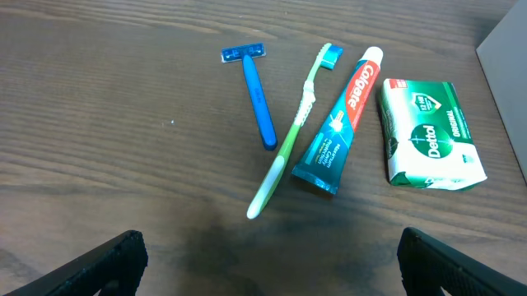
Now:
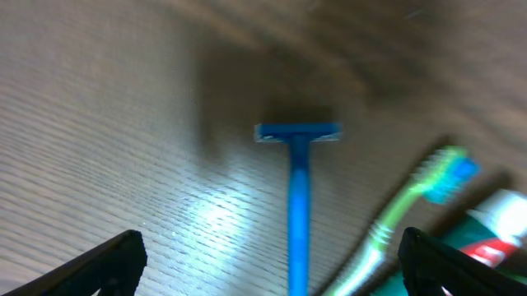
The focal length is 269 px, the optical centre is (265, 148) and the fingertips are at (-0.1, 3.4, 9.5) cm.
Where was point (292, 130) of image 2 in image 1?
[238, 46]
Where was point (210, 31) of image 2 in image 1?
[190, 31]
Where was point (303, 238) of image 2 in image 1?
[258, 88]
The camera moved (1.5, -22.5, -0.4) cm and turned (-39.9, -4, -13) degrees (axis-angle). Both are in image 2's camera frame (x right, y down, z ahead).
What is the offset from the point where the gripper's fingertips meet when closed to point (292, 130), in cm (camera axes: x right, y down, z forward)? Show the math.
In image 1: (238, 46)
Lens distortion: small
With the camera's turn undone = (238, 46) rotated by (39.9, 4, 13) degrees = (322, -334)
Shift in y = -334 - 130 = -464 px
Pixels from centre = -334 - 148 = -482 px
Depth = (focal length * move down - pixels from centre * move ahead) / shift = (269 * (-22.5) - (-482) * (-0.4)) / (-464) = (-6052.5 - 192.8) / (-464) = -6245.3 / (-464) = 13.5 cm
Right of the camera = (x - centre x) * depth / focal length = (292 - 265) * 13.5 / 269 = 1.4 cm
Down from the camera = (y - centre y) * depth / focal length = (130 - 148) * 13.5 / 269 = -0.9 cm
From the fingertips = (right, down, depth) - fingertips = (1.4, -0.9, 13.5) - (-0.1, 3.4, 9.5) = (1.5, -4.3, 4.0) cm
Between the fingers? no
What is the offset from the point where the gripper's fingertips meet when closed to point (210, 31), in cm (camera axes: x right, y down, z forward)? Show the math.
In image 1: (190, 31)
Lens distortion: small
With the camera's turn undone = (190, 31) rotated by (39.9, 4, 13) degrees = (236, -417)
Shift in y = -417 - 31 = -448 px
Pixels from centre = -417 - 148 = -565 px
Depth = (focal length * move down - pixels from centre * move ahead) / shift = (269 * (-22.5) - (-565) * (-0.4)) / (-448) = (-6052.5 - 226) / (-448) = -6278.5 / (-448) = 14.0 cm
Right of the camera = (x - centre x) * depth / focal length = (210 - 265) * 14.0 / 269 = -2.9 cm
Down from the camera = (y - centre y) * depth / focal length = (31 - 148) * 14.0 / 269 = -6.1 cm
From the fingertips = (right, down, depth) - fingertips = (-2.9, -6.1, 14.0) - (-0.1, 3.4, 9.5) = (-2.8, -9.5, 4.5) cm
Between the fingers? no
